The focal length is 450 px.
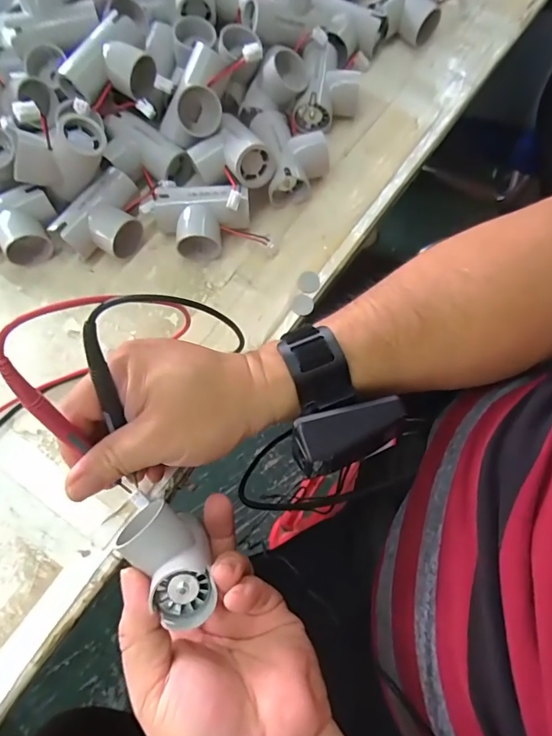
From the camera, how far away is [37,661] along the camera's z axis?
28.5cm

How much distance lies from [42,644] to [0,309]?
24.3 cm

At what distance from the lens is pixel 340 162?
1.323 feet

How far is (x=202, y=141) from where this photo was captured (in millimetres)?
367

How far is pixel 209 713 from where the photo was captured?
0.212 metres

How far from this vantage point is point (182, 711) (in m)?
0.210

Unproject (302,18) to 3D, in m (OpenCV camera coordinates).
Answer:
(0.023, -0.304, 0.394)

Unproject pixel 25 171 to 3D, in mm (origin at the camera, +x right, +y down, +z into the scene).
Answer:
(-187, -147, 338)

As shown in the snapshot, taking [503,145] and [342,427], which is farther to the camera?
[503,145]

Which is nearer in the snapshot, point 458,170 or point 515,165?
point 515,165

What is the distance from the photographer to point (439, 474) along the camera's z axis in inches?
11.52

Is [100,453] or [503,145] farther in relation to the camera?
[503,145]

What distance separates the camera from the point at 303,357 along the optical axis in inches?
10.61

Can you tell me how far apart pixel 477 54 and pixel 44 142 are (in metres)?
0.402

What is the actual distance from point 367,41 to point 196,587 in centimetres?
48.1

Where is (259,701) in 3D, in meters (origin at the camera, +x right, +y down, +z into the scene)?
(-0.008, 0.165, 0.223)

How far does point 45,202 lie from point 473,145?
80.4 centimetres

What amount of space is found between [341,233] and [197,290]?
13.1 centimetres

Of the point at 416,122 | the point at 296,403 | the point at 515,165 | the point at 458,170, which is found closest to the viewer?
the point at 296,403

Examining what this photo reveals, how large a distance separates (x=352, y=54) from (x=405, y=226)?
2.798 feet

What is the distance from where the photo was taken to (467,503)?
259 millimetres

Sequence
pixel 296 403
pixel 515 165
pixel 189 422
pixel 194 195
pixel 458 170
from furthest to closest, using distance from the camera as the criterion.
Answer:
pixel 458 170
pixel 515 165
pixel 194 195
pixel 296 403
pixel 189 422

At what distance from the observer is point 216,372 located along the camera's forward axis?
26.0cm
